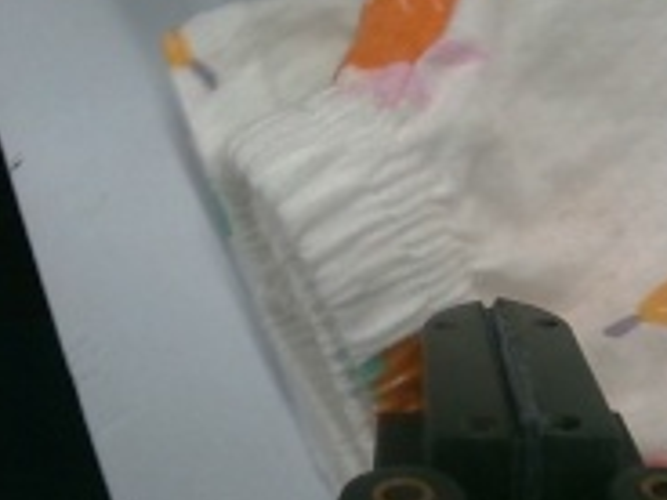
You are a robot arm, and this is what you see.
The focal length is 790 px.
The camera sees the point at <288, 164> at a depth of 13.3 cm.
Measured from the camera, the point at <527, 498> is 7.3 cm away.
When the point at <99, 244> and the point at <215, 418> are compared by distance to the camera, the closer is the point at <215, 418>.
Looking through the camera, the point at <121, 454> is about 14.1 cm away.
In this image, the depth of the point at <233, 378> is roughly 14.1 cm.
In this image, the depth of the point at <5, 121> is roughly 18.3 cm.
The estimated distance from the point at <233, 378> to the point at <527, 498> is 7.7 cm.
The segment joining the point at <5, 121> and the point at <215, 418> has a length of 8.8 cm.
